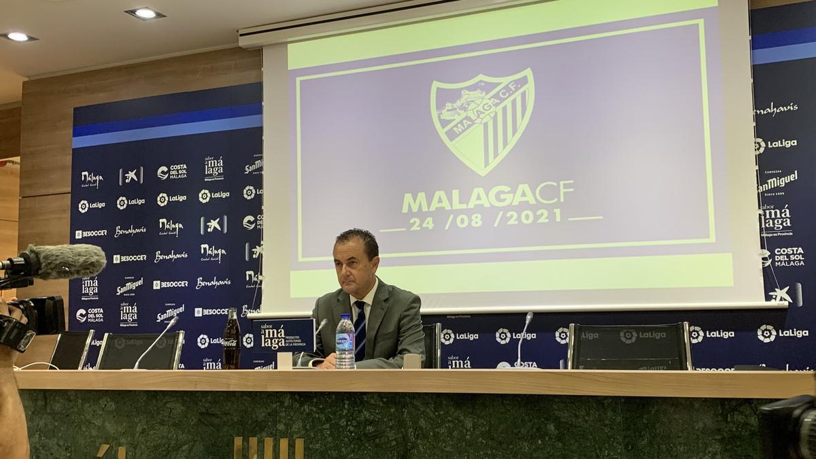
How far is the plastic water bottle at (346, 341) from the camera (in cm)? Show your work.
Edge pixels: (345, 313), (345, 369)
Real span ≈ 21.0 cm
Span in the image = 369 - 313 = 56 px
Focal length ≈ 780 px
Distance = focal length × real span / span in the image = 780 × 21.0 / 56 = 292.5 cm
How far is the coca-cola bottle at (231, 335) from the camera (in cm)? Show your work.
Edge pixels: (231, 308), (231, 369)
Real span ≈ 26.7 cm
Span in the image = 369 - 308 = 61 px
Distance = focal length × real span / span in the image = 780 × 26.7 / 61 = 341.4 cm
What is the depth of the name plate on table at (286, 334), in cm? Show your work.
Edge pixels: (252, 336), (314, 334)
Real span ≈ 23.4 cm
Span in the image = √((314 - 252)² + (336 - 334)²) = 62 px
Distance = focal length × real span / span in the image = 780 × 23.4 / 62 = 294.4 cm
